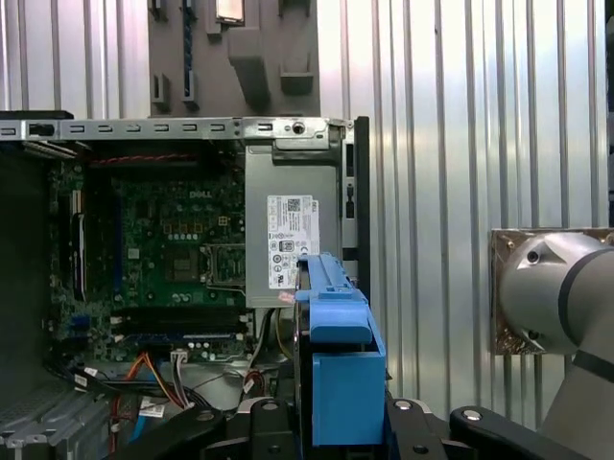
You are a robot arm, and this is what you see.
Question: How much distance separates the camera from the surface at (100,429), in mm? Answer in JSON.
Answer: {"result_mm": 377}

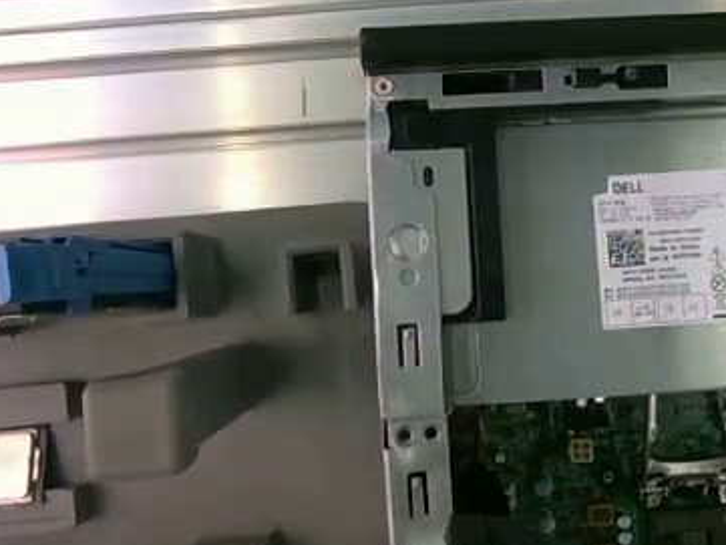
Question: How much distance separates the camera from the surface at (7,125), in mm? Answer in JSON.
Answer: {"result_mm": 394}

